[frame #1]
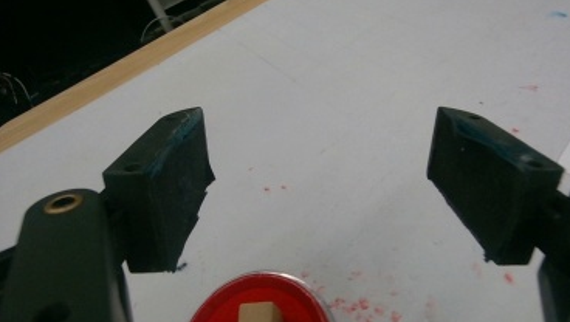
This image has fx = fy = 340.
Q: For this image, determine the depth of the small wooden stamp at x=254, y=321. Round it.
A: Estimated at 14 cm.
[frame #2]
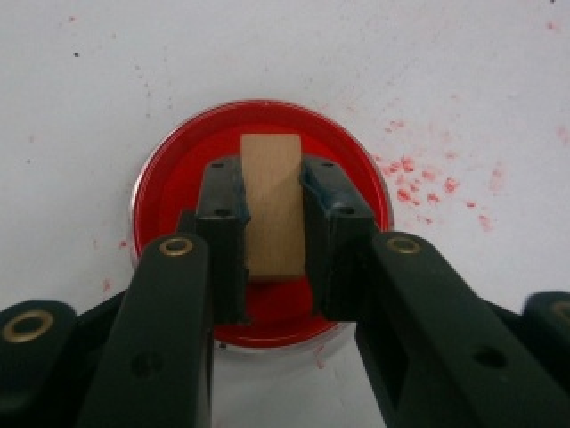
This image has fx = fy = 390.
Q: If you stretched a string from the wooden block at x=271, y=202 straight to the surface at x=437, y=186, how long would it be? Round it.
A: Looks like 7 cm.
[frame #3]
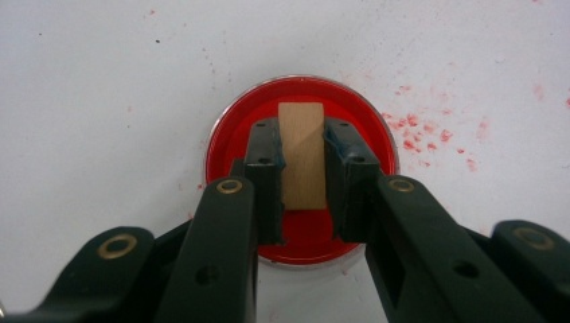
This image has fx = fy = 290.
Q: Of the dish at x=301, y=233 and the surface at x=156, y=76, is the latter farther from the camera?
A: Yes
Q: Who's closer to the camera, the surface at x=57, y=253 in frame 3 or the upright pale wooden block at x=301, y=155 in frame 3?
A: The closer one is the upright pale wooden block at x=301, y=155 in frame 3.
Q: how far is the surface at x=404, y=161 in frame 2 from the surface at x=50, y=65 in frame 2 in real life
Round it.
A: About 13 cm.
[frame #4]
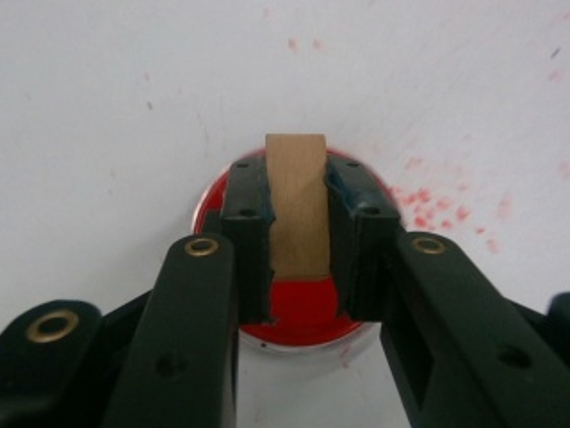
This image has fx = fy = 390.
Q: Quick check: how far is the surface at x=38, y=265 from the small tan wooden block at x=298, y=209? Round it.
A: That's roughly 12 cm.
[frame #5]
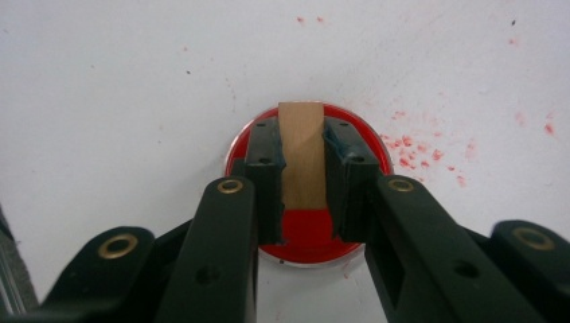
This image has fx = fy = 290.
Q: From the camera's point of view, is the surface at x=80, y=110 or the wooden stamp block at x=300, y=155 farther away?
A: The surface at x=80, y=110 is further.
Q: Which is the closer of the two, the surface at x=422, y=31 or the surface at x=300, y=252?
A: Looks like the surface at x=300, y=252.
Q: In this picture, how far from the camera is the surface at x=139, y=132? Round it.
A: I'd estimate 16 cm.
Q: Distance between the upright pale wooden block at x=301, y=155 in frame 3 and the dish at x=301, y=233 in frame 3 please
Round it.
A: It's about 3 cm.
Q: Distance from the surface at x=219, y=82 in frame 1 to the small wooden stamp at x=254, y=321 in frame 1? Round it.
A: Around 23 cm.
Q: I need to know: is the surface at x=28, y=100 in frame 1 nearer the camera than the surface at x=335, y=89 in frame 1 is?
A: No
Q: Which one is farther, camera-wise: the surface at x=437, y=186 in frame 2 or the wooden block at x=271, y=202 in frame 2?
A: That's the surface at x=437, y=186 in frame 2.
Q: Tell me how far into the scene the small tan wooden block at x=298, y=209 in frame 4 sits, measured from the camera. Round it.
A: Roughly 10 cm from the viewpoint.
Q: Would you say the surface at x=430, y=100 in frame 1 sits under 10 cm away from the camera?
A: No
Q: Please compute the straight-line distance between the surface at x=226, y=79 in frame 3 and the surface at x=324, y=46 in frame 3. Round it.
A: Best guess: 5 cm.
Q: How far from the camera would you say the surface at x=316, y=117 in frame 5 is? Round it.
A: About 10 cm.
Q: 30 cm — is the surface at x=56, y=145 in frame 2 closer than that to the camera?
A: Yes
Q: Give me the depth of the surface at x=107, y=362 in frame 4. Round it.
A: That's 6 cm.
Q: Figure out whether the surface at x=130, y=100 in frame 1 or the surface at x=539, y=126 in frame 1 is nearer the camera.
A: The surface at x=539, y=126 in frame 1 is nearer the lens.
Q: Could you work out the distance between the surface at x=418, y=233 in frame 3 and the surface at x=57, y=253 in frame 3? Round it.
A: Roughly 15 cm.
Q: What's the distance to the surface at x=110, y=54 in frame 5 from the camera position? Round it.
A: Maybe 18 cm.
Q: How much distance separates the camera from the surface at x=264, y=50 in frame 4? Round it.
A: The surface at x=264, y=50 in frame 4 sits about 19 cm away.
